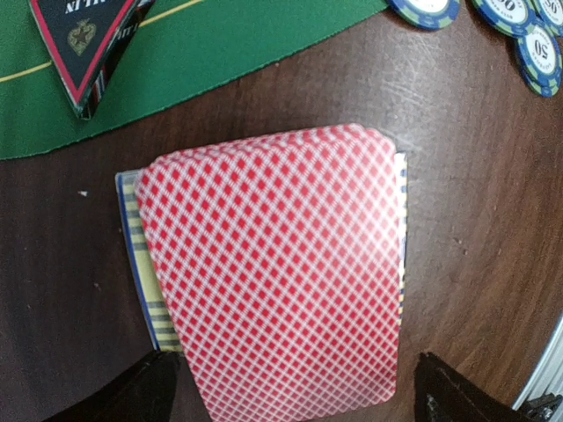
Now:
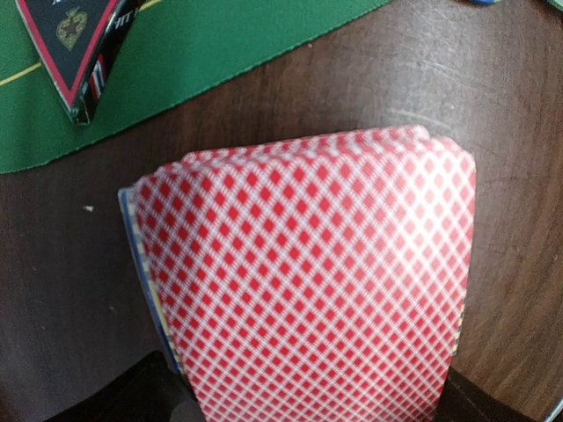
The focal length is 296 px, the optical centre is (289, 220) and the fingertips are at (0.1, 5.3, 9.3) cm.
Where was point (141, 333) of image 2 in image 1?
[121, 308]
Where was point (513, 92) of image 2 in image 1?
[453, 104]
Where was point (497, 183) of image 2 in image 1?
[437, 182]
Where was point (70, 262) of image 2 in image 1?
[61, 242]
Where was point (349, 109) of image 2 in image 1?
[306, 117]
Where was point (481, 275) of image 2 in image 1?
[425, 263]
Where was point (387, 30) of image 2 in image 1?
[342, 53]
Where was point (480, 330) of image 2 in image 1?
[429, 315]
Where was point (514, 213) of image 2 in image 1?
[454, 209]
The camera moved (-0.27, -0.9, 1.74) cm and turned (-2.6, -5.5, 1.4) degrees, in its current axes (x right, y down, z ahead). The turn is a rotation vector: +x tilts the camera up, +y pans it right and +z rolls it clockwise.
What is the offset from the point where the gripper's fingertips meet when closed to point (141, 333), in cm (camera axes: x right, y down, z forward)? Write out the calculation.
Match in image 1: (121, 308)
Lens distortion: large, but it has little effect on this depth
Without the rotation = (121, 308) rotated by (2.6, 5.5, -1.4) degrees = (160, 293)
Parallax in y = 293 − 333 = -40 px
Pixels from centre = 293 − 220 = 73 px
Depth = (focal length × move down − pixels from centre × move ahead) / parallax = (296 × (-0.9) − 73 × 1.74) / (-40) = (-266.4 − 127.02) / (-40) = -393.42 / (-40) = 9.8 cm
Right of the camera ≈ -5.7 cm
Down from the camera ≈ 4.4 cm
Offset = (right, down, depth) − fingertips = (-5.7, 4.4, 9.8) − (0.1, 5.3, 9.3) = (-5.8, -0.9, 0.5) cm
Between the fingers? no
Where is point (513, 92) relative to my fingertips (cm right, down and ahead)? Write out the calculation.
Match in image 1: (453, 104)
Lens distortion: too large to triangulate
Depth by eye ≈ 7.7 cm
Right of the camera ≈ 7.9 cm
Down from the camera ≈ -4.5 cm
Offset = (right, down, depth) − fingertips = (7.9, -4.5, 7.7) − (0.1, 5.3, 9.3) = (7.8, -9.8, -1.6) cm
Between the fingers? no
